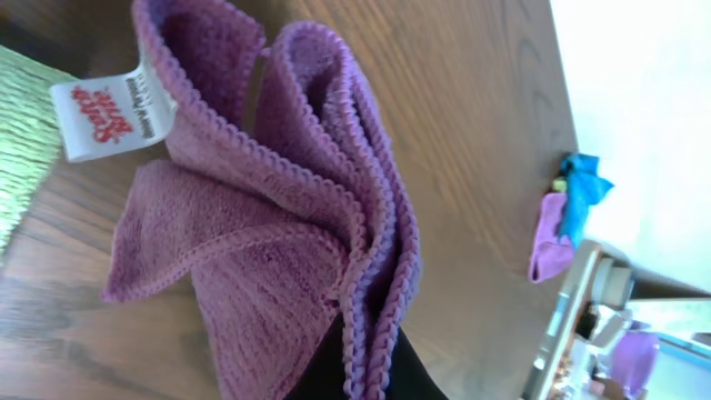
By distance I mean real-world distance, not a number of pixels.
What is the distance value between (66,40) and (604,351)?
162.0cm

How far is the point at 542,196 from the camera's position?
70.2 centimetres

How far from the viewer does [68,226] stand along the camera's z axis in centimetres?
17.6

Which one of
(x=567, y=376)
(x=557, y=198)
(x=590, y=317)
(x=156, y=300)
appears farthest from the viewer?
(x=590, y=317)

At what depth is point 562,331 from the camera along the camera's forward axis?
1.21 m

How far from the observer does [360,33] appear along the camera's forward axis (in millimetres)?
281

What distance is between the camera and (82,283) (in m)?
0.19

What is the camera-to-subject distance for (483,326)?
0.63 meters

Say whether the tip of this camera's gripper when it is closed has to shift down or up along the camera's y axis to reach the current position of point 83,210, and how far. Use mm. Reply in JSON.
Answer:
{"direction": "up", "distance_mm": 29}

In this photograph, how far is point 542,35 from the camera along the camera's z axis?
20.83 inches

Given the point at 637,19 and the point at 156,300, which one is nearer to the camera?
the point at 156,300

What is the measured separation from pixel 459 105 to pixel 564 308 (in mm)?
1123

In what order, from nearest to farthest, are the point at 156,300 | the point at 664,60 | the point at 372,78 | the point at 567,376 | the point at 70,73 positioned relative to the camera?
the point at 70,73, the point at 156,300, the point at 372,78, the point at 664,60, the point at 567,376

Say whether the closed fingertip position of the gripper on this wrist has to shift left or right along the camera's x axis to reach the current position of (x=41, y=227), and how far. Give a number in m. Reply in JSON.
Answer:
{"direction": "left", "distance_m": 0.149}

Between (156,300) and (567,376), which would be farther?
(567,376)

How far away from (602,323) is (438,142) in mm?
1305

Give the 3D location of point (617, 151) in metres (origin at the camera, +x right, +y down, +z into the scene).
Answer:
(0.576, -0.110, 0.795)

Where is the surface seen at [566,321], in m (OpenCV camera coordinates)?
(0.705, 0.410, 1.215)

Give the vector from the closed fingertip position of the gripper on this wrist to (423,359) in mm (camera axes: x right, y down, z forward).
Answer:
(90, 183, 397)

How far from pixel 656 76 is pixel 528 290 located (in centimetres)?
46.0

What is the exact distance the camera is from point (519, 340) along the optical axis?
82.3 centimetres

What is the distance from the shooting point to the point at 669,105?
0.62 metres

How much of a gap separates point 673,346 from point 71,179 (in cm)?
279.8

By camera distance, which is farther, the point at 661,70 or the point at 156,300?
the point at 661,70

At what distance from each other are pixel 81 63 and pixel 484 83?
1.316 feet

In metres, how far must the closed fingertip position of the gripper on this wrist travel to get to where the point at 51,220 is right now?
0.17

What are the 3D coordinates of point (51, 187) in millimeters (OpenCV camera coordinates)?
(-145, -6, 168)
